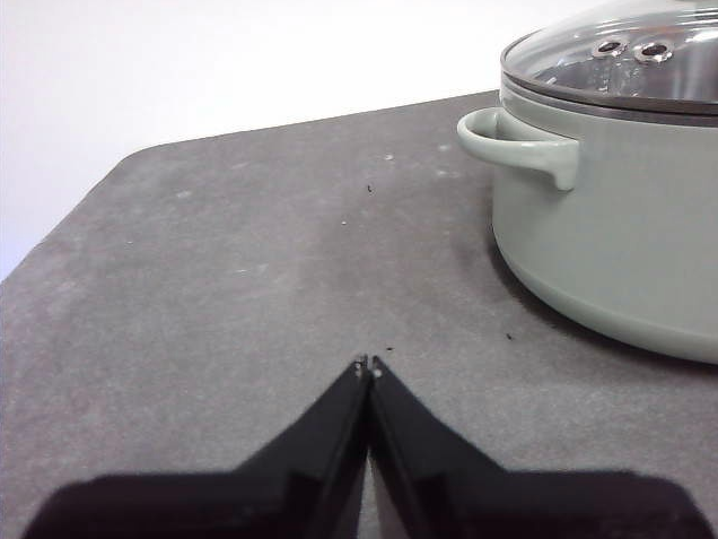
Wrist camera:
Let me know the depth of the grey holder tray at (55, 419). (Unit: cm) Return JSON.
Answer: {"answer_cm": null}
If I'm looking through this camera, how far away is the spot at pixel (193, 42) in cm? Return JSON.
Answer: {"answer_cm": 72.1}
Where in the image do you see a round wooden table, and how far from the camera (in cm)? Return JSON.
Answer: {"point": null, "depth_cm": null}
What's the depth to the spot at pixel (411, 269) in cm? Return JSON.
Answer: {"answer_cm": 38.6}
